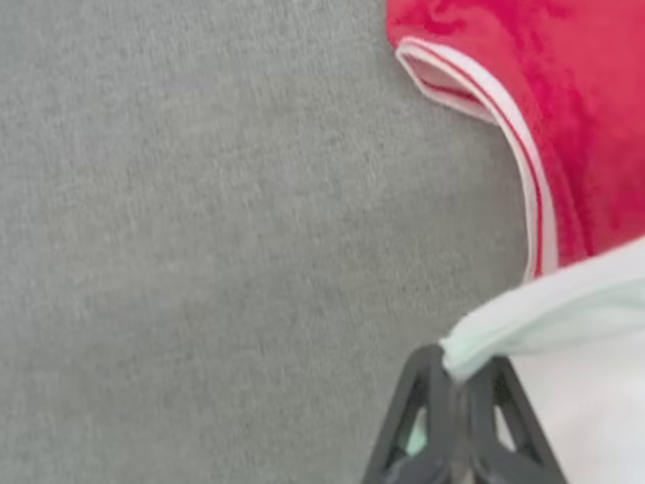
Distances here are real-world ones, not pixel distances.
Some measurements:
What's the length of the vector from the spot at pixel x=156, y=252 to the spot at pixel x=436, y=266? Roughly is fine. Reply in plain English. About 11 centimetres apart.
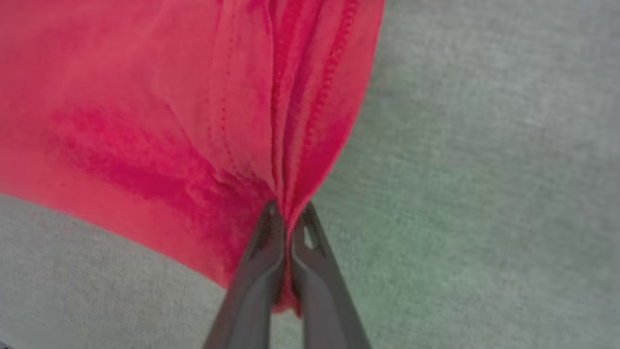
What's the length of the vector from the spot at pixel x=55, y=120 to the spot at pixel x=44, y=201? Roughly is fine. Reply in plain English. About 4 centimetres apart.
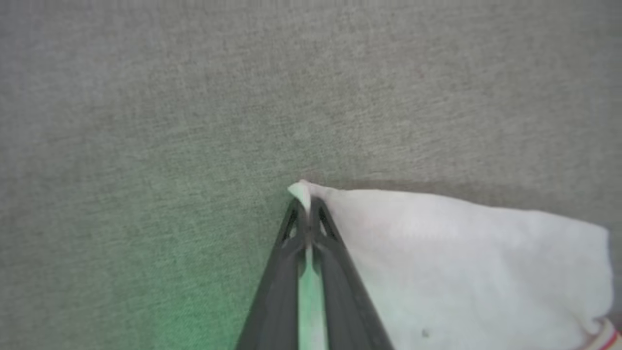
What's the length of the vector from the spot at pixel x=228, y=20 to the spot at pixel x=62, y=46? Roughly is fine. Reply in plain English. About 6 centimetres apart.
